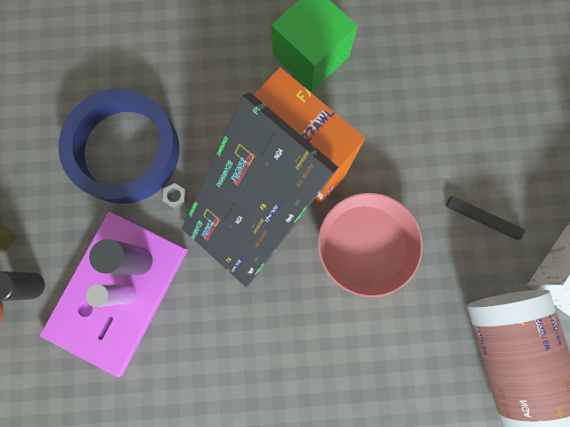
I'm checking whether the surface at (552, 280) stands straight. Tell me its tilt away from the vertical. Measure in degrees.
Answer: 0 degrees
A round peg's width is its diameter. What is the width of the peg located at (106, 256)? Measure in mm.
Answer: 25 mm
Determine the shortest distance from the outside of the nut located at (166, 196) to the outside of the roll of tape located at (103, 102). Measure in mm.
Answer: 5 mm
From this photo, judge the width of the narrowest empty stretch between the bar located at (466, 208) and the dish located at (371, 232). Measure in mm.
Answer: 44 mm
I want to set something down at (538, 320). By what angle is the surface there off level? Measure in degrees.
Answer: 6 degrees
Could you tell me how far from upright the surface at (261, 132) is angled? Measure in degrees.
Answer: 39 degrees
